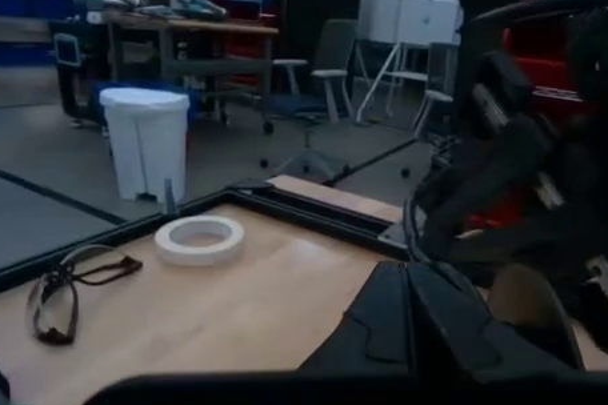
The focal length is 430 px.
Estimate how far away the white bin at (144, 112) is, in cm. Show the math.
Actual size ≈ 60.4 cm
Edges: (139, 195), (145, 90)
Size in pixels = √((145 - 139)² + (195 - 90)²) = 105 px
Distance from the camera = focal length · actual size / size in pixels = 430 · 60.4 / 105 = 247.4 cm
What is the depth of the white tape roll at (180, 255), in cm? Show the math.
Actual size ≈ 10.5 cm
Edges: (156, 241), (242, 241)
Size in pixels = 242 - 156 = 86 px
Distance from the camera = focal length · actual size / size in pixels = 430 · 10.5 / 86 = 52.5 cm
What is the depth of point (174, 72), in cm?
329.4
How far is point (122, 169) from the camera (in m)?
2.464
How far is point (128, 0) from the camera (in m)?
3.434
